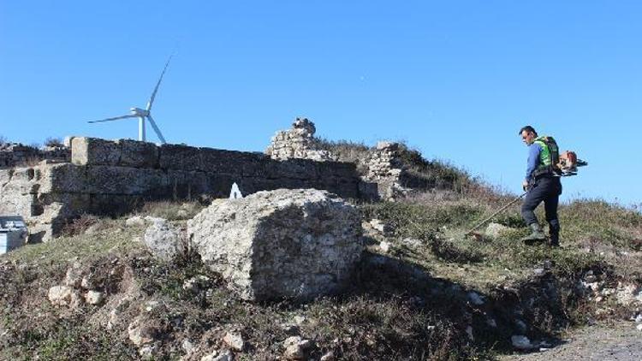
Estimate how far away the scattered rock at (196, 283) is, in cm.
667.6
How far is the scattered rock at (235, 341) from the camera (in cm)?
584.8
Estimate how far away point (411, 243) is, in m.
9.250
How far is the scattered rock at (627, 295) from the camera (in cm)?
864.8
